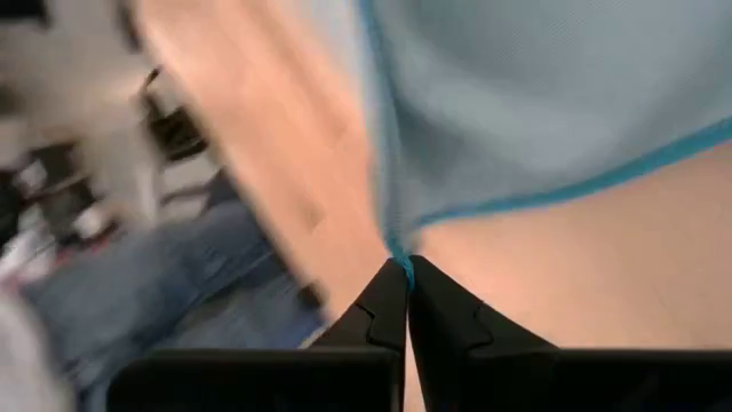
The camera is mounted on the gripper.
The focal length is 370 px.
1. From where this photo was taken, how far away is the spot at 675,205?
14.0 cm.
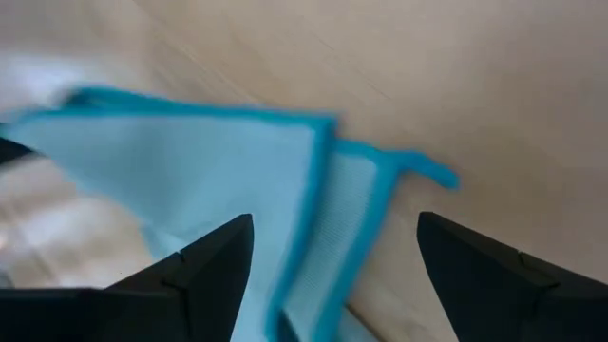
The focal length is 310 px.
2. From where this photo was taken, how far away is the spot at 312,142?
13.7 cm.
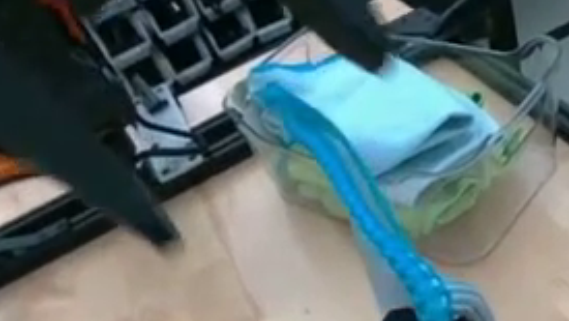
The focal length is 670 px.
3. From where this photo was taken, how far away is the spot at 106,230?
69.3 cm.
